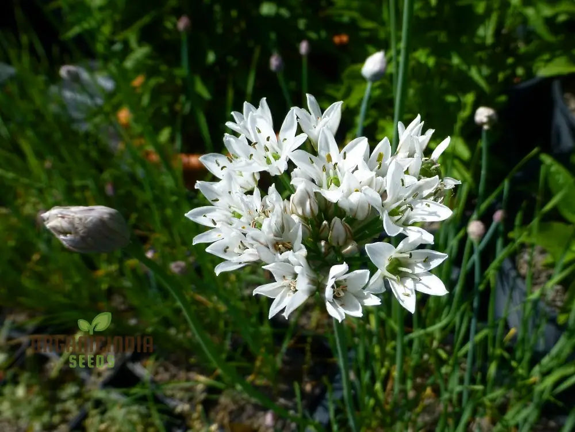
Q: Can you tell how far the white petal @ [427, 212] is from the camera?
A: 11.6 centimeters
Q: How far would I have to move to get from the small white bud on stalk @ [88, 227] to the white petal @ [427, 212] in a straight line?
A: 6.1 centimeters
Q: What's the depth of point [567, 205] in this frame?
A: 16.8 centimeters
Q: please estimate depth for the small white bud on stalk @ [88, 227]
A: 11.5 centimeters
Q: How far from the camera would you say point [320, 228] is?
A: 11.8 centimeters
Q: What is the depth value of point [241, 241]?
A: 11.7 centimeters
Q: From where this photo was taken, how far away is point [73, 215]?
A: 11.5 centimeters
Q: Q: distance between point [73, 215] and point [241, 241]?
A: 3.0 centimeters
